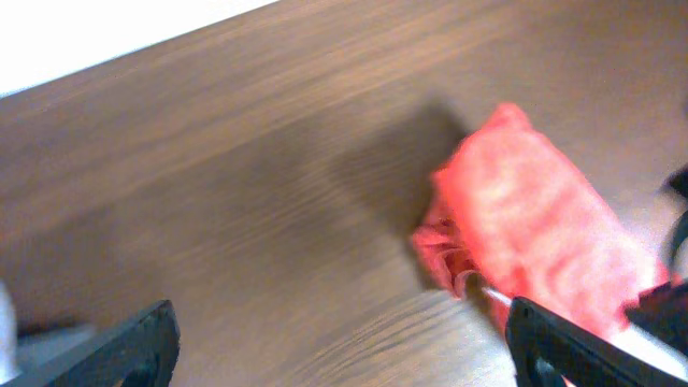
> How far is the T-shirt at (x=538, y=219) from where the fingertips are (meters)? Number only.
0.312
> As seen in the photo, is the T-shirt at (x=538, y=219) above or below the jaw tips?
above
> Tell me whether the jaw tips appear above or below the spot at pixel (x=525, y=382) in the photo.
above
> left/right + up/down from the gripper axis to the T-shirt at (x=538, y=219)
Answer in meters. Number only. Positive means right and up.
0.190, -0.101
